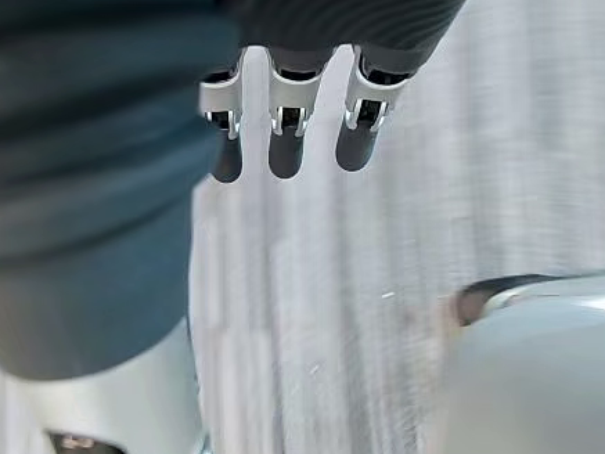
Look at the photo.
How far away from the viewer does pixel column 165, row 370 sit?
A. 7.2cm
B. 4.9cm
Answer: A. 7.2cm
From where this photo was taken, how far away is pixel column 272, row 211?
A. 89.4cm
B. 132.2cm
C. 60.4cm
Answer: C. 60.4cm
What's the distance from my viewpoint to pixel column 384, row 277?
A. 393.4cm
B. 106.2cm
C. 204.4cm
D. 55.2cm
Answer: D. 55.2cm
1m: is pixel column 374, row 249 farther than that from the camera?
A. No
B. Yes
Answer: A. No
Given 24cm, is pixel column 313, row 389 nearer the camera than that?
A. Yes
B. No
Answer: B. No
